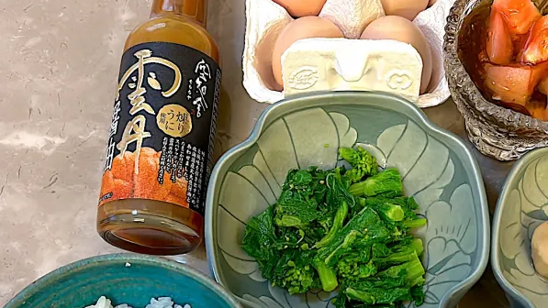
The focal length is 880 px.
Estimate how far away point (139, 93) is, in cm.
39.4
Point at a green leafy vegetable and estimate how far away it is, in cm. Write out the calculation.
Pixel: (342, 237)
Edge pixels: (265, 210), (423, 267)
Size in pixels = sqrt((423 - 265)^2 + (267 - 210)^2) = 168 px
True size ≈ 7.6 cm
Depth = focal length * true size / size in pixels = 880 * 7.6 / 168 = 39.8 cm
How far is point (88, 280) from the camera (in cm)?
36.1
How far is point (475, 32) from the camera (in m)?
0.407
